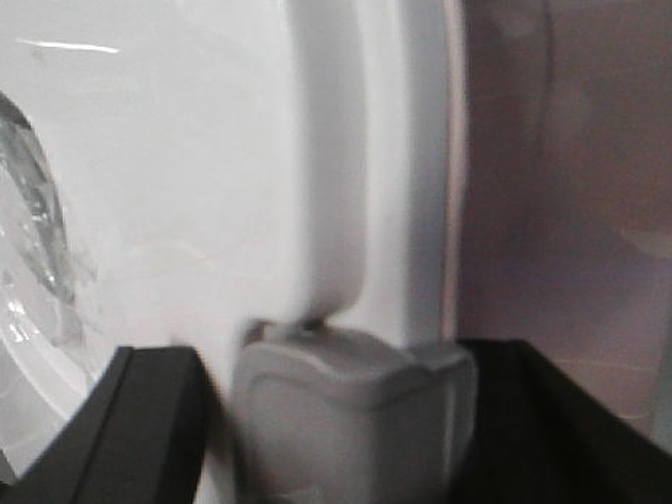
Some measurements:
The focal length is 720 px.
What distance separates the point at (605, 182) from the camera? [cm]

11.5

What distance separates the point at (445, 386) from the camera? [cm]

8.6

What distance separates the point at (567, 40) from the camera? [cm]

9.9

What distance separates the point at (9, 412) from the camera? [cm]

27.8

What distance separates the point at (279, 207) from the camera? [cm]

9.1

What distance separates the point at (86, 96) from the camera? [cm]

11.8

